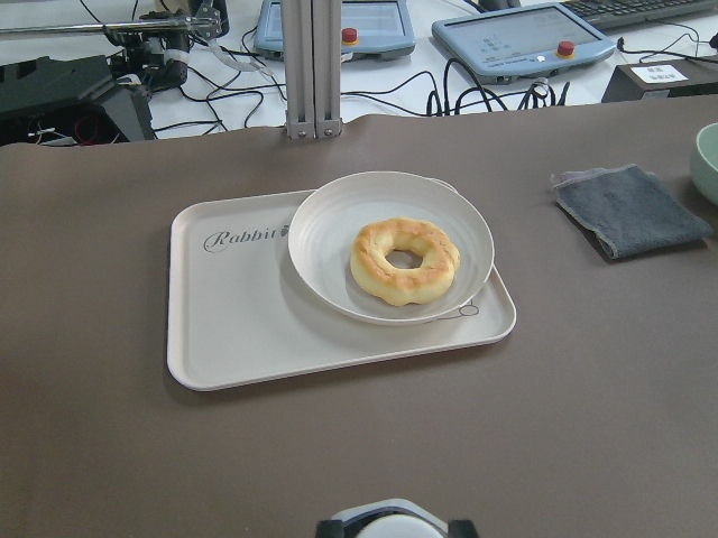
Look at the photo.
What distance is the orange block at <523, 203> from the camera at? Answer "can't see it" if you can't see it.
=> can't see it
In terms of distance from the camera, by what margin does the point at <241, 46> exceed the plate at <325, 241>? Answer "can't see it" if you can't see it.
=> 482 millimetres
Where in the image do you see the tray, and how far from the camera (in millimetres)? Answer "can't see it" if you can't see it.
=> <235, 325>, 464 millimetres
